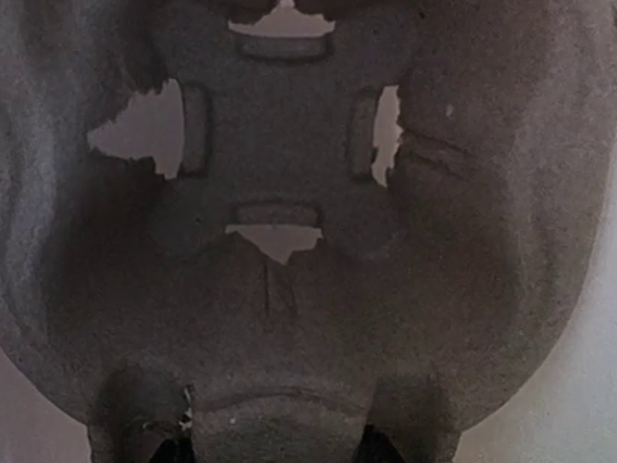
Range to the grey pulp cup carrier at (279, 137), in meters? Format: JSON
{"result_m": 0.106}

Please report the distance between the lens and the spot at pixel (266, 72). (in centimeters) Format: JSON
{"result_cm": 10.1}

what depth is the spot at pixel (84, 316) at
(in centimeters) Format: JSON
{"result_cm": 8.4}

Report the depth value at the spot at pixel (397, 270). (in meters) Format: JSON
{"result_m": 0.106}

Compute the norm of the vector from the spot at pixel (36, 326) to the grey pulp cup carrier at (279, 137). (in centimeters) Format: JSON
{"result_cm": 6.0}

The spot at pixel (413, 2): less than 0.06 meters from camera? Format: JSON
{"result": false}

